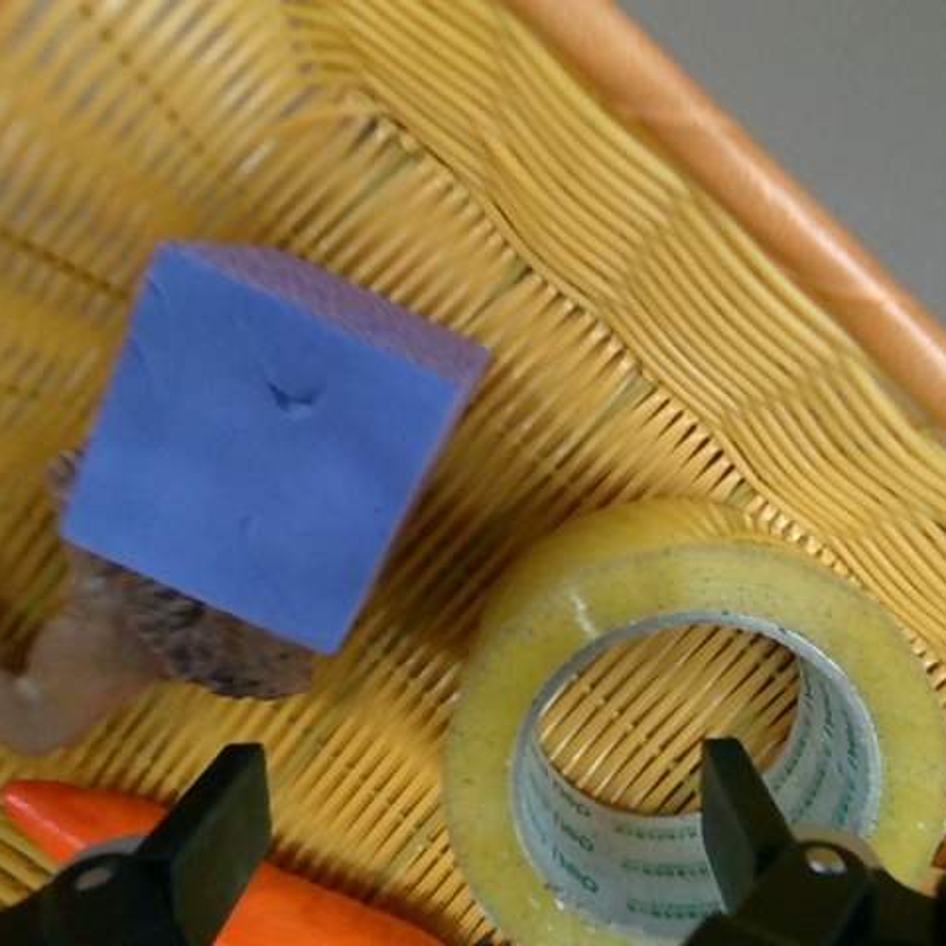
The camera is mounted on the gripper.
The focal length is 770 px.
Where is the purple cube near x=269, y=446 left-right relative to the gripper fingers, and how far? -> 3.9 centimetres left
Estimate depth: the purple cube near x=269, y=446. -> 14.2 centimetres
